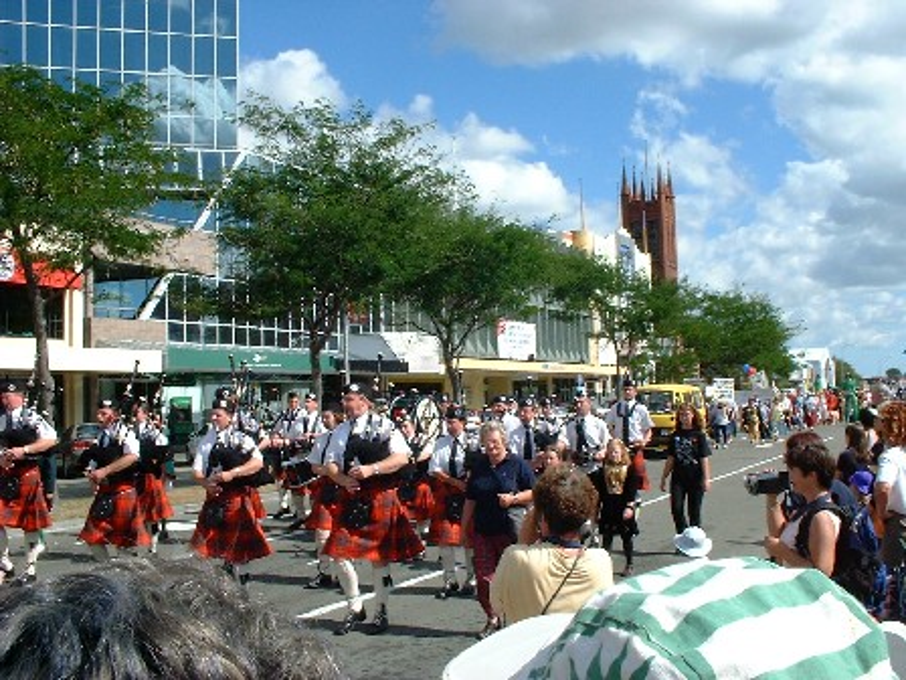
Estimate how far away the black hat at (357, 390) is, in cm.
942.2
